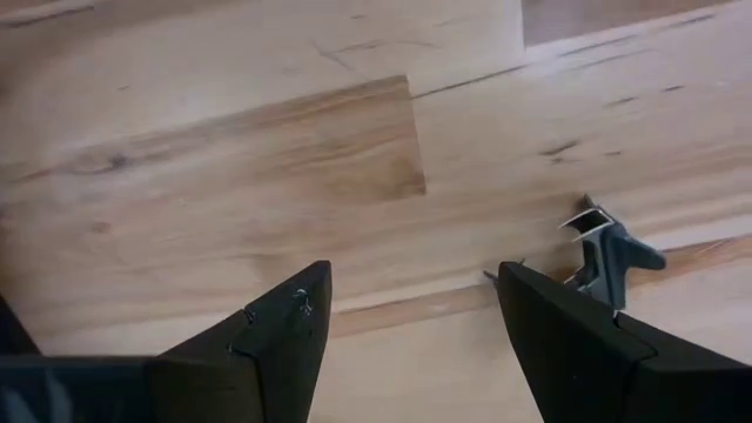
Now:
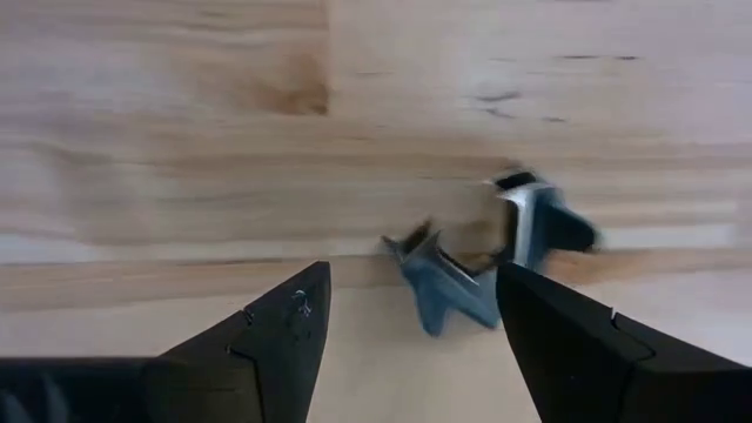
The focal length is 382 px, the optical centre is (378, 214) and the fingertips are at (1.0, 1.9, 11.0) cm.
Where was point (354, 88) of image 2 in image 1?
[442, 171]
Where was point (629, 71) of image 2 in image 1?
[674, 99]
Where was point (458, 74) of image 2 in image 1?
[523, 140]
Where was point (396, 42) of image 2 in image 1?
[468, 130]
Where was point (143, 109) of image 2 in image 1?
[303, 218]
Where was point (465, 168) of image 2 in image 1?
[543, 207]
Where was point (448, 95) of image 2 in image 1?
[517, 157]
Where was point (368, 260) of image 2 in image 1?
[476, 289]
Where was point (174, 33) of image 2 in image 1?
[314, 165]
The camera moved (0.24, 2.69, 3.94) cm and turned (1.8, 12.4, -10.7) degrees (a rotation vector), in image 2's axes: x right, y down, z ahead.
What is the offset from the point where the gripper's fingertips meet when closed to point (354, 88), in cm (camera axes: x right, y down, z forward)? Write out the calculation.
Same point in image 1: (442, 171)
Lens distortion: small
Corrected for the turn = (442, 171) rotated by (-1.8, -12.4, 10.7) degrees = (365, 188)
Parallax in y = 188 − 88 = 100 px
Pixels from centre = 188 − 214 = -26 px
Depth = (focal length × move down − pixels from centre × move ahead) / parallax = (382 × 2.69 − (-26) × 3.94) / 100 = (1027.58 − (-102.44)) / 100 = 1130.02 / 100 = 11.3 cm
Right of the camera = (x − centre x) × depth / focal length = (354 − 378) × 11.3 / 382 = -0.7 cm
Down from the camera = (y − centre y) × depth / focal length = (88 − 214) × 11.3 / 382 = -3.7 cm
From the fingertips = (right, down, depth) − fingertips = (-0.7, -3.7, 11.3) − (1.0, 1.9, 11.0) = (-1.7, -5.6, 0.3) cm
Between the fingers? no
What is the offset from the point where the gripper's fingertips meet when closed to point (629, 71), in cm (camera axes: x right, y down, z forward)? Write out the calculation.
Same point in image 1: (674, 99)
Lens distortion: small
Corrected for the turn = (674, 99) rotated by (-1.8, -12.4, 10.7) degrees = (570, 168)
Parallax in y = 168 − 71 = 97 px
Pixels from centre = 168 − 214 = -46 px
Depth = (focal length × move down − pixels from centre × move ahead) / parallax = (382 × 2.69 − (-46) × 3.94) / 97 = (1027.58 − (-181.24)) / 97 = 1208.82 / 97 = 12.5 cm
Right of the camera = (x − centre x) × depth / focal length = (629 − 378) × 12.5 / 382 = 8.2 cm
Down from the camera = (y − centre y) × depth / focal length = (71 − 214) × 12.5 / 382 = -4.7 cm
From the fingertips = (right, down, depth) − fingertips = (8.2, -4.7, 12.5) − (1.0, 1.9, 11.0) = (7.2, -6.6, 1.5) cm
Between the fingers? no
